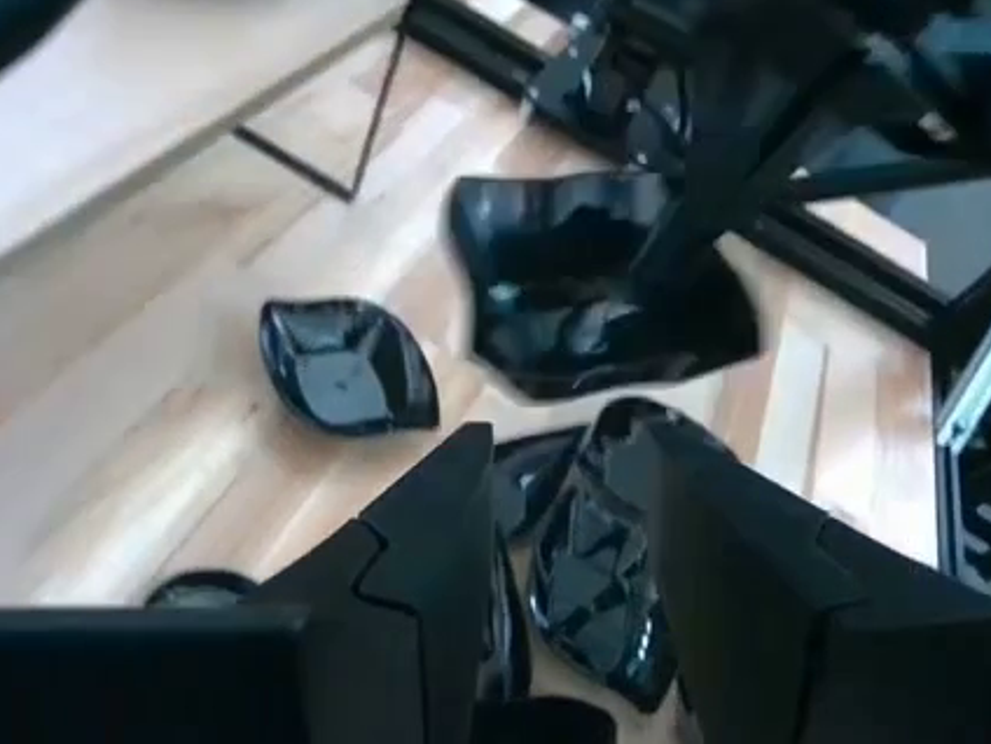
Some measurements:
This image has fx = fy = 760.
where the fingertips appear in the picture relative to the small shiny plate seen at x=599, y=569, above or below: above
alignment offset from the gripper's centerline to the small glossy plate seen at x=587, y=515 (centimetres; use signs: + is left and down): -3.3, 17.0
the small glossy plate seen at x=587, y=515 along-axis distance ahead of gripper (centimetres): 24.1
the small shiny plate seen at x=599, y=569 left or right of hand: right
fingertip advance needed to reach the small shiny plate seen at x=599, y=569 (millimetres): 214
